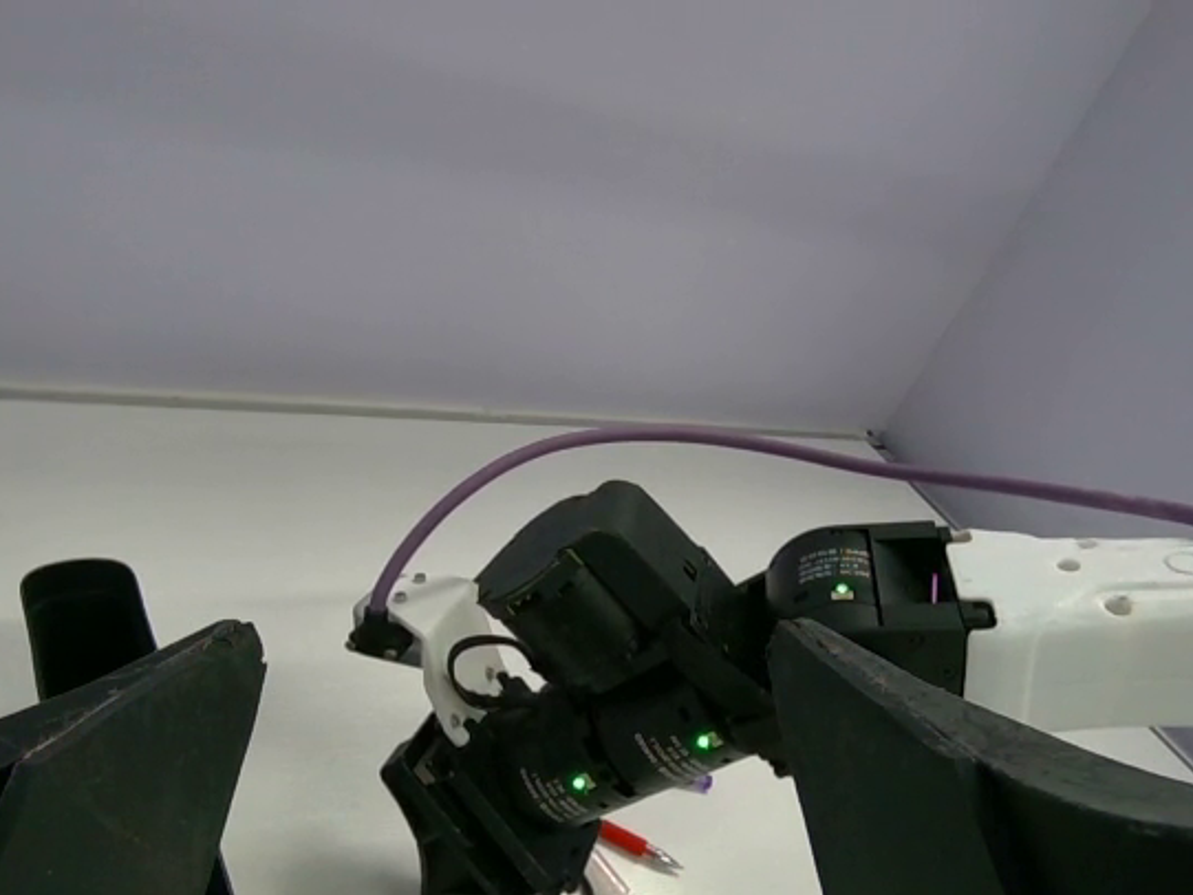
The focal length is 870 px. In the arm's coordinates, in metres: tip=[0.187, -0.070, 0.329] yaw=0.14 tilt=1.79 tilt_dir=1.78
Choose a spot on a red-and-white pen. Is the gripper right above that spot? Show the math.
Red-and-white pen: at (620, 838)
Spot straight below the gripper: below the picture
Error right in the picture ≈ 0.146 m
Error up in the picture ≈ 0.188 m
Picture right, in the arm's axes = (cos(yaw), sin(yaw)) = (cos(0.14), sin(0.14)) = (0.990, 0.140)
Picture up, in the arm's axes = (-sin(yaw), cos(yaw)) = (-0.140, 0.990)
Move = error right × picture right + error up × picture up = 0.146 × (0.990, 0.140) + 0.188 × (-0.140, 0.990) = (0.118, 0.207) m
New position = tip + move = (0.187, -0.070) + (0.118, 0.207) = (0.305, 0.137) m
Distance to move = √(0.118² + 0.207²) = 0.238 m
Lined up (within 0.02 m)? 0.238 ≥ 0.02, so no
